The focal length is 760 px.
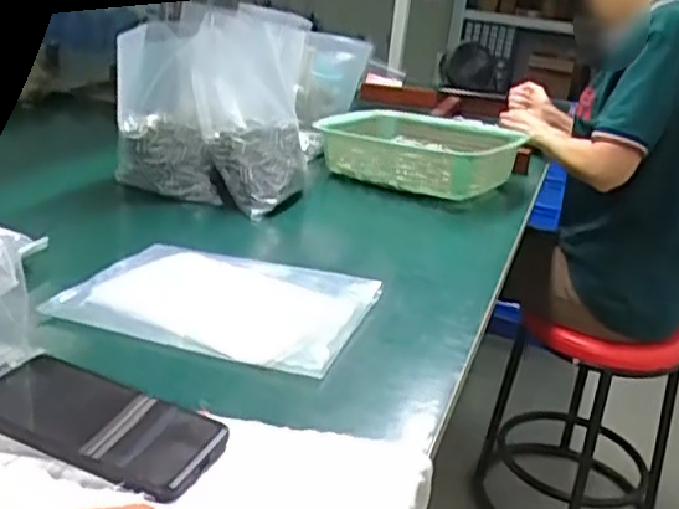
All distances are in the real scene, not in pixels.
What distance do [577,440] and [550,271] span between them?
2.056 ft

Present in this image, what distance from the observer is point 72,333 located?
61.8 centimetres

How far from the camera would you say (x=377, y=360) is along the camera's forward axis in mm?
626

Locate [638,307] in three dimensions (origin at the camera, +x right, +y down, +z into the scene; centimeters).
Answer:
(50.9, 9.0, 129.0)

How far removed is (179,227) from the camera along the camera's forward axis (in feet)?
3.32

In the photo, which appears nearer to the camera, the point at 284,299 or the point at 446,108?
the point at 284,299

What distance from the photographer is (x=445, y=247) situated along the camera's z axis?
903 mm

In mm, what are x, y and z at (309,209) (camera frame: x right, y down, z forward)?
(-40, -61, 1026)

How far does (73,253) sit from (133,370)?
0.72 metres

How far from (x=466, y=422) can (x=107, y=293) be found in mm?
1293

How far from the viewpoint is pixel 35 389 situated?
0.53 m

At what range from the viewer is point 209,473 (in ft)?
1.56

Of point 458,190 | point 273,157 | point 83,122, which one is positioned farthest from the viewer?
point 83,122

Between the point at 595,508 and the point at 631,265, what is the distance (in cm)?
57.6

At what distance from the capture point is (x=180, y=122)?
3.196ft

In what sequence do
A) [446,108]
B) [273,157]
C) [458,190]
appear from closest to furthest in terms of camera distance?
1. [273,157]
2. [458,190]
3. [446,108]

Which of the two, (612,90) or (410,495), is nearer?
(410,495)

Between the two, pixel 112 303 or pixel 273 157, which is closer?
pixel 112 303

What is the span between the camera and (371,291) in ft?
2.44

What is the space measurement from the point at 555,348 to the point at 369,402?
955 mm

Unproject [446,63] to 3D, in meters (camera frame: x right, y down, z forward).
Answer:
(0.266, -0.476, 1.888)

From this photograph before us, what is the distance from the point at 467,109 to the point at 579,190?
0.29 m

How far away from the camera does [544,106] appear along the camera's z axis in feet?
4.74
